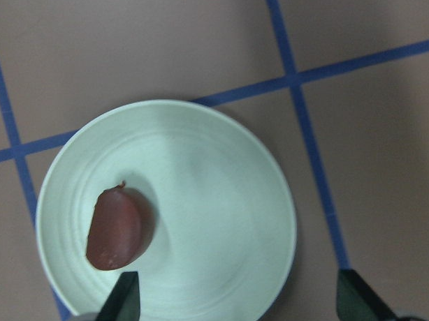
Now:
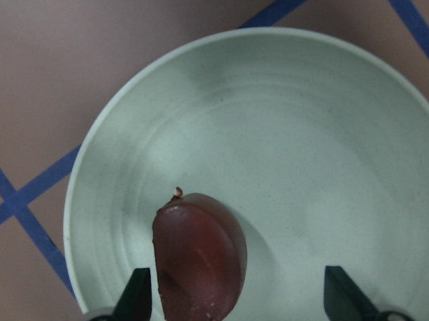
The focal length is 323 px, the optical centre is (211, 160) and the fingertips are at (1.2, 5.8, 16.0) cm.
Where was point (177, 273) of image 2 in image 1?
[101, 231]
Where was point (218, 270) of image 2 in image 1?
[126, 237]
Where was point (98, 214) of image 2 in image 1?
[69, 179]
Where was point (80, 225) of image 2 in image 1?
[54, 182]
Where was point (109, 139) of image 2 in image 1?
[92, 136]
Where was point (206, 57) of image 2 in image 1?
[169, 111]
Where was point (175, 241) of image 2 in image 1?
[107, 212]
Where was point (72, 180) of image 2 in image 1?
[60, 153]
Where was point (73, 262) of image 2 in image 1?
[42, 202]
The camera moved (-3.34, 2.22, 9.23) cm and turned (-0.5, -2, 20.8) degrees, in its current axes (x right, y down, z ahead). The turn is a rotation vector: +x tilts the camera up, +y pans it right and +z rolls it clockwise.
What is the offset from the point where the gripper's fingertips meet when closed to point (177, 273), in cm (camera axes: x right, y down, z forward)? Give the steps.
Same point in image 1: (101, 231)
Lens distortion: small
Corrected for the turn = (101, 231) rotated by (0.5, 2, -20.8) degrees = (145, 259)
Shift in x = 145 - 177 = -32 px
Pixels from centre = 145 - 211 = -66 px
Depth = (focal length · move right - pixels from centre · move ahead) / shift = (323 · (-3.34) - (-66) · 9.23) / (-32) = (-1078.82 - (-609.18)) / (-32) = -469.64 / (-32) = 14.7 cm
Right of the camera = (x - centre x) · depth / focal length = (177 - 211) · 14.7 / 323 = -1.5 cm
Down from the camera = (y - centre y) · depth / focal length = (273 - 160) · 14.7 / 323 = 5.1 cm
Offset = (right, down, depth) - fingertips = (-1.5, 5.1, 14.7) - (1.2, 5.8, 16.0) = (-2.7, -0.7, -1.3) cm
Between the fingers? maybe
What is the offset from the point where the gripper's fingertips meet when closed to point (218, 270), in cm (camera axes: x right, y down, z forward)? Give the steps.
Same point in image 1: (126, 237)
Lens distortion: small
Corrected for the turn = (126, 237) rotated by (0.5, 2, -20.8) degrees = (170, 256)
Shift in x = 170 - 218 = -48 px
Pixels from centre = 170 - 211 = -41 px
Depth = (focal length · move right - pixels from centre · move ahead) / shift = (323 · (-3.34) - (-41) · 9.23) / (-48) = (-1078.82 - (-378.43)) / (-48) = -700.39 / (-48) = 14.6 cm
Right of the camera = (x - centre x) · depth / focal length = (218 - 211) · 14.6 / 323 = 0.3 cm
Down from the camera = (y - centre y) · depth / focal length = (270 - 160) · 14.6 / 323 = 5.0 cm
Offset = (right, down, depth) - fingertips = (0.3, 5.0, 14.6) - (1.2, 5.8, 16.0) = (-0.9, -0.8, -1.4) cm
Between the fingers? maybe
